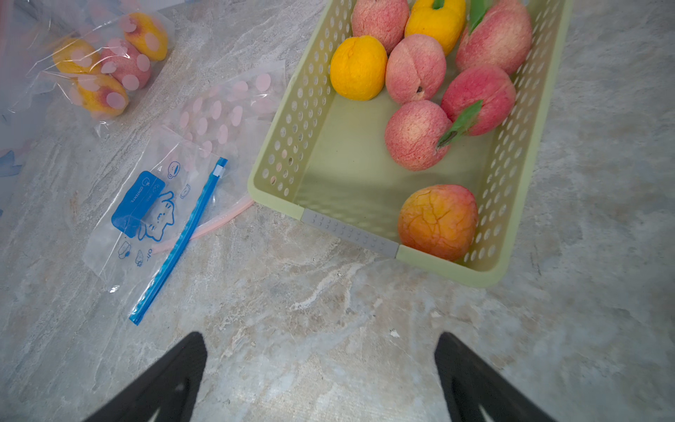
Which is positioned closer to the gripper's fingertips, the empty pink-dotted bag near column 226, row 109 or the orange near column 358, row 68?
orange
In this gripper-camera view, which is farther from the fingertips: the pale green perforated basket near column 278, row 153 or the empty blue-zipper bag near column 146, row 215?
empty blue-zipper bag
